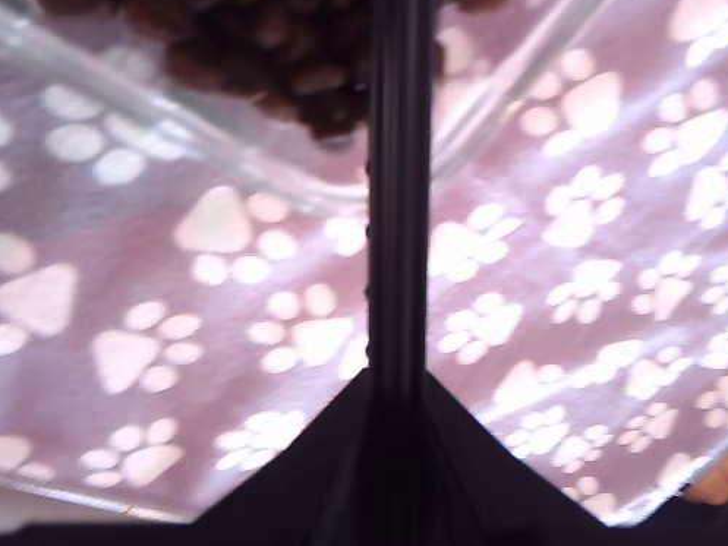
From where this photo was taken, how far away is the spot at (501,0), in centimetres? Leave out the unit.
11.6
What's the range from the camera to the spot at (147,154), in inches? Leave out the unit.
6.4
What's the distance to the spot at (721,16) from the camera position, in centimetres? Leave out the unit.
20.0
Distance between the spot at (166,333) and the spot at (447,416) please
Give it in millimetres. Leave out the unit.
114
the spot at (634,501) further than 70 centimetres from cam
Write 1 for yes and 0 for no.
0
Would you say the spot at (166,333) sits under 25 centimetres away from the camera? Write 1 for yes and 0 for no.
1
